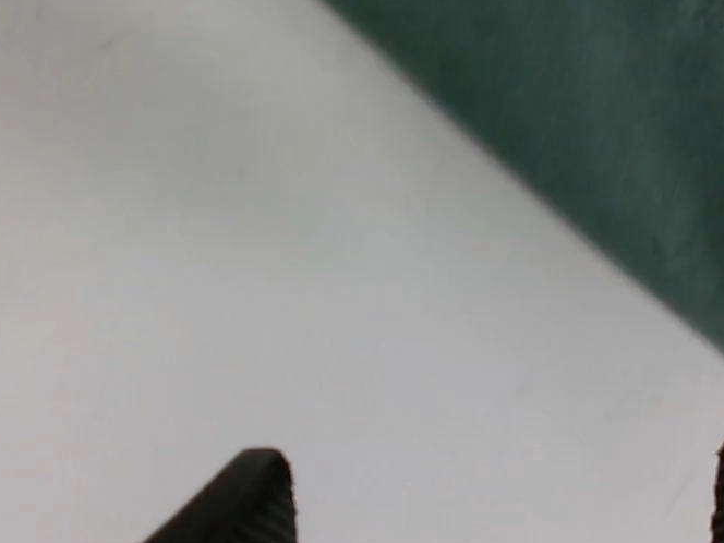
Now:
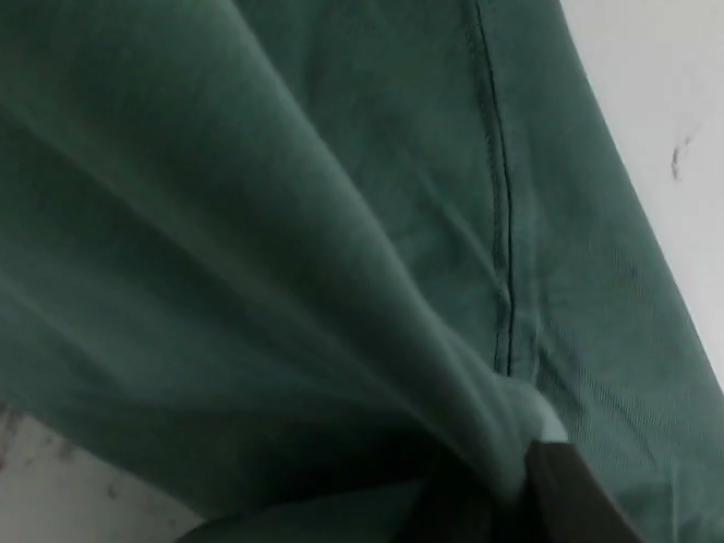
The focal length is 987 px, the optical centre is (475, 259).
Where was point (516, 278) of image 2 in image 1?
out of view
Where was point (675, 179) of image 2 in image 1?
out of view
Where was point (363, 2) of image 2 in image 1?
out of view
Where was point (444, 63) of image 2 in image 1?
out of view
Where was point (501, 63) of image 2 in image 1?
out of view
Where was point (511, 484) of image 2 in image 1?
on the gripper
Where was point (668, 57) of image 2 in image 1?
out of view
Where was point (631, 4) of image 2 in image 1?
out of view
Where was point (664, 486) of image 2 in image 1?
out of view
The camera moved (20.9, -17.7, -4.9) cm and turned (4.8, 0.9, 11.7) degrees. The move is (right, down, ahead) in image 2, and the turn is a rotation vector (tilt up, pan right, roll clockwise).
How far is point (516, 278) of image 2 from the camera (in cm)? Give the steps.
Match in image 1: out of view, so can't triangulate
Depth ≈ 25.9 cm
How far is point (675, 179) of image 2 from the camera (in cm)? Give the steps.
Match in image 1: out of view, so can't triangulate
Depth ≈ 28.4 cm
